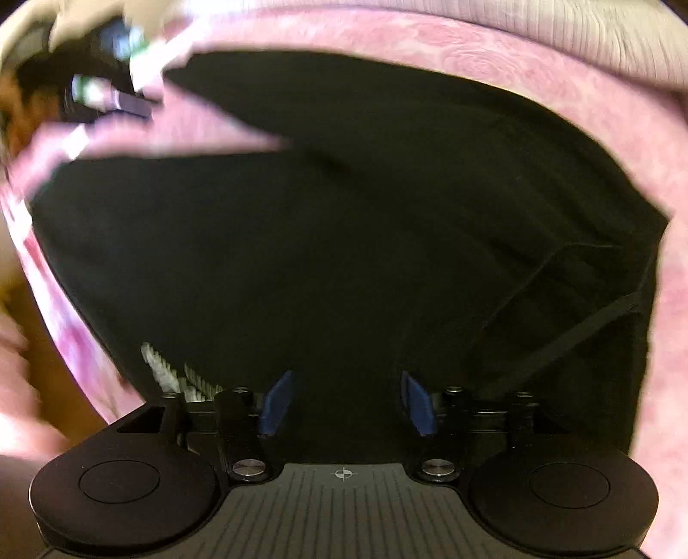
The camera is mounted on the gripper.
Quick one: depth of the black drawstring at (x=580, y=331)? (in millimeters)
172 millimeters
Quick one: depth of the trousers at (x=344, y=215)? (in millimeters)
238 millimeters
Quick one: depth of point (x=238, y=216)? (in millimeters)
256 millimeters
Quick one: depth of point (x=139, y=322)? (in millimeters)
225 millimeters
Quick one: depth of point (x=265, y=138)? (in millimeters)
313 millimeters
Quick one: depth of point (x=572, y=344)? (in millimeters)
170 millimeters
